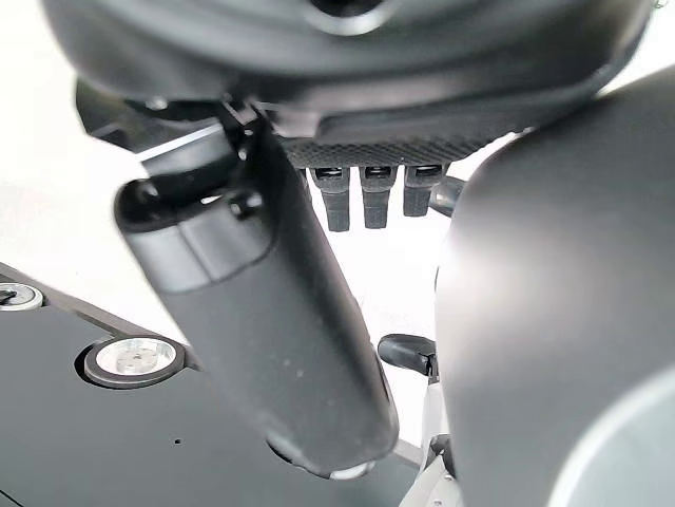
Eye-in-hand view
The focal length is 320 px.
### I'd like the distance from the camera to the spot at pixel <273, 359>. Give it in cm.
7.1 centimetres

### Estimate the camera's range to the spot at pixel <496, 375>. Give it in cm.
10.3 centimetres

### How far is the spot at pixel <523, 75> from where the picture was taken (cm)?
5.1 centimetres

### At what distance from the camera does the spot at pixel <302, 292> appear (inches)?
2.7 inches

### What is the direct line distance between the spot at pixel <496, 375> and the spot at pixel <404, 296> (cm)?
53.6 centimetres

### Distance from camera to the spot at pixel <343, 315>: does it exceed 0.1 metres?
No

